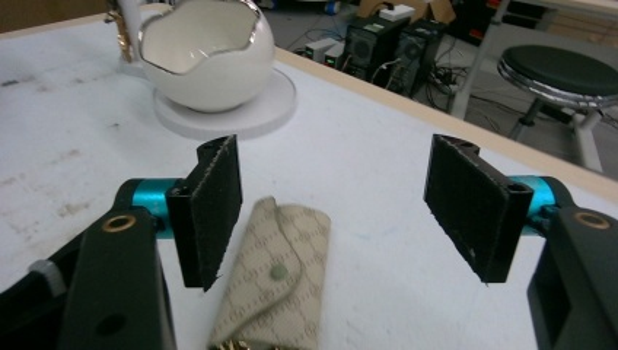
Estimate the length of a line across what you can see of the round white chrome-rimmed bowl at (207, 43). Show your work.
Actual size: about 13.0 cm
Opposite edges: (140, 56), (273, 56)
Apparent size = 273 - 140 = 133 px
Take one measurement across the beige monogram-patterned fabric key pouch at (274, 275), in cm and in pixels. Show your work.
Actual size: about 5.7 cm
Opposite edges: (232, 271), (322, 281)
Apparent size = sqrt((322 - 232)^2 + (281 - 271)^2) = 91 px
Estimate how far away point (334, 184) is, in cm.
29.7
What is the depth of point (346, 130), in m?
0.362
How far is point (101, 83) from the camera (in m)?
0.395
